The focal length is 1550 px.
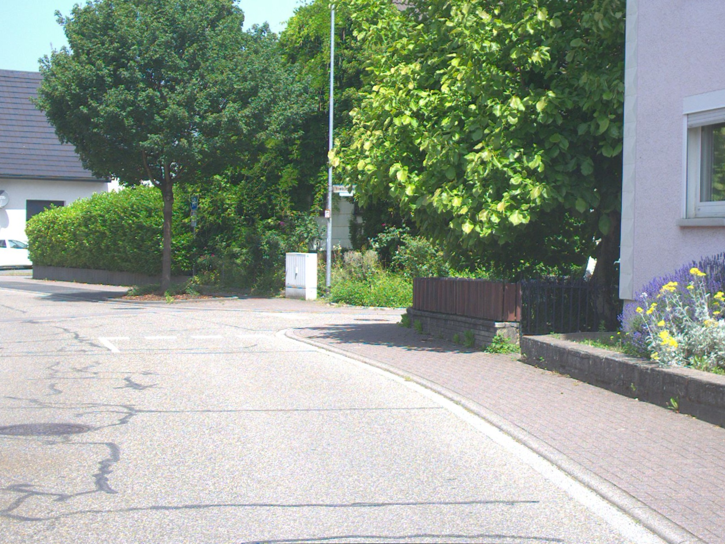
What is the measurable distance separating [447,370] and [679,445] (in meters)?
7.24

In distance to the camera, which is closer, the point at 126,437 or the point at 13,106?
the point at 126,437

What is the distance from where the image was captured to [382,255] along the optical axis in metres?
37.5

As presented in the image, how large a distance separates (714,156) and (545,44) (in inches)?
176

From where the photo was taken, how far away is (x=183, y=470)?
422 inches

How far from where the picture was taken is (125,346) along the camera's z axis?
23.6 m

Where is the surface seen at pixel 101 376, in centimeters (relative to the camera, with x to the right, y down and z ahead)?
(-309, 123, 1840)

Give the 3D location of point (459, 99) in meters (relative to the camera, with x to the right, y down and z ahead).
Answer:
(1.33, -2.34, 21.17)

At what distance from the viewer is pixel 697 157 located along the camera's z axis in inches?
686

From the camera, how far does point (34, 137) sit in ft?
247

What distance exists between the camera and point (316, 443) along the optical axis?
12277mm

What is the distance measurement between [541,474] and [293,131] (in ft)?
88.9

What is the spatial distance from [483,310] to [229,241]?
2412 cm

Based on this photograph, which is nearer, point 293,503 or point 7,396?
point 293,503

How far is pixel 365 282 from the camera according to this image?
122 feet

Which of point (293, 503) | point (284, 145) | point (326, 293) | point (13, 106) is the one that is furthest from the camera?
point (13, 106)

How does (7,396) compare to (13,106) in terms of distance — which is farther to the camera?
(13,106)

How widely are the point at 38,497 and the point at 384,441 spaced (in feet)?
11.6

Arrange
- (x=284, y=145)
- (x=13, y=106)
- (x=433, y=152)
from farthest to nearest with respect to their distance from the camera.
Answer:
(x=13, y=106)
(x=284, y=145)
(x=433, y=152)

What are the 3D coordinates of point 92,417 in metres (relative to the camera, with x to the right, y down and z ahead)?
(-2.44, 1.30, 14.08)

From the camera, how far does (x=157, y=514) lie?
9066 mm

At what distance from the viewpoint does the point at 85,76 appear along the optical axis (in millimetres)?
36415

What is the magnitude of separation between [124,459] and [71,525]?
2.42 metres
